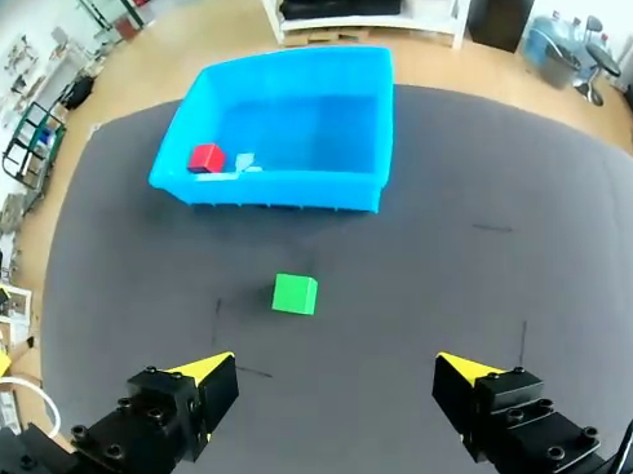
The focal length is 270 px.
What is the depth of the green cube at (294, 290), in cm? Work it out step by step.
True size ≈ 3.0 cm
Edges: (292, 312), (297, 275)
Size in the image = sqrt((297 - 292)^2 + (312 - 275)^2) = 37 px
Distance = focal length * true size / size in the image = 270 * 3.0 / 37 = 21.9 cm
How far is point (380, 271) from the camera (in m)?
0.24
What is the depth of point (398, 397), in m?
0.22
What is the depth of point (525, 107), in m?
1.03
